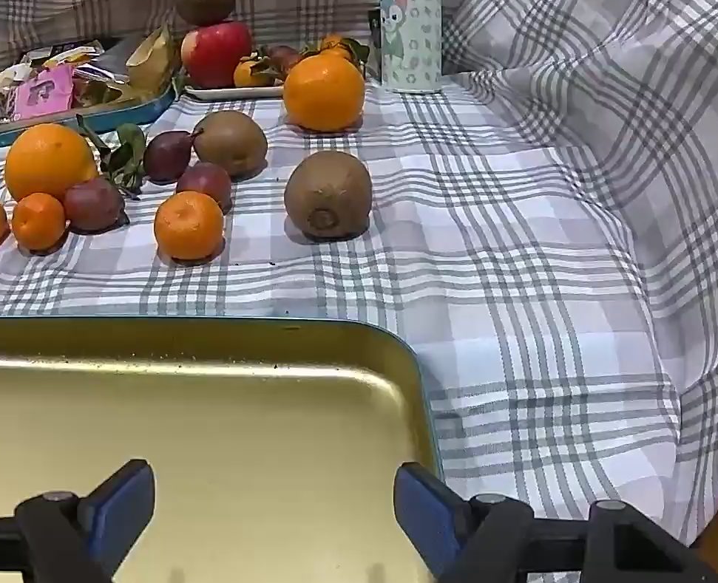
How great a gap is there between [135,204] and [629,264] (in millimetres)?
350

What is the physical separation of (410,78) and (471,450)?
0.407 meters

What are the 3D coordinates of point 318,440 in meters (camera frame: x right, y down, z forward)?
(-0.019, 0.072, 0.259)

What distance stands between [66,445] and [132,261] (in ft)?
0.425

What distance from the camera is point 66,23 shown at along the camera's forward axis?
577 mm

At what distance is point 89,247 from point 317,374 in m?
0.182

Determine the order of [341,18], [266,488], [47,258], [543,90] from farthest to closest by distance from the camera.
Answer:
1. [341,18]
2. [543,90]
3. [47,258]
4. [266,488]

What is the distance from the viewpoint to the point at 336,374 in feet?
0.946

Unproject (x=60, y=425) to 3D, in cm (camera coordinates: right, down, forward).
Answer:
(-15.5, 6.9, 25.2)

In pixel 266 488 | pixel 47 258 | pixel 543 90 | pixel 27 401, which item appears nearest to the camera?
pixel 266 488

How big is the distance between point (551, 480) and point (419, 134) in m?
0.314

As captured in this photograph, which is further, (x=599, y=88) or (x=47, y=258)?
(x=599, y=88)

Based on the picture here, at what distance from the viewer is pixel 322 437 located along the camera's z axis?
10.26 inches

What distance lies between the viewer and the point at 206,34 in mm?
509

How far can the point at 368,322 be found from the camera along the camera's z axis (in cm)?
29.1

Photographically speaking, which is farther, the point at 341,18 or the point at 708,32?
the point at 341,18

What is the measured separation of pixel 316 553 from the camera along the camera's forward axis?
0.215 meters

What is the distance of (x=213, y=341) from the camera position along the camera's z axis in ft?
0.927

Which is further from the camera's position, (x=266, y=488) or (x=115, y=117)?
(x=115, y=117)

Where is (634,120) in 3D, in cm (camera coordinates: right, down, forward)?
(20.2, -12.6, 35.1)

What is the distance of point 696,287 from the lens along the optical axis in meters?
0.303

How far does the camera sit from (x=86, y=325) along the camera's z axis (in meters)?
0.272

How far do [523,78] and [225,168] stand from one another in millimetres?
268
